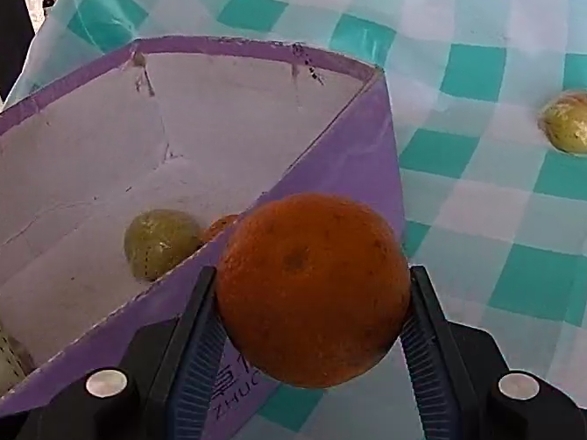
[request] The purple box at [209, 128] stays put; if you carried the large orange at [311, 274] there, would you move it right or left across the image?
[reply] left
[request] Toward the large orange at [311, 274]: does the purple box at [209, 128] go closer to the camera or farther from the camera?
[reply] closer
[request] From this view, does the large orange at [311, 274] appear narrower than 7 cm? Write 1 for yes and 0 for no.
[reply] 1
[request] For the purple box at [209, 128] to reach the large orange at [311, 274], which vertical direction in the image does it need to move?
[reply] down
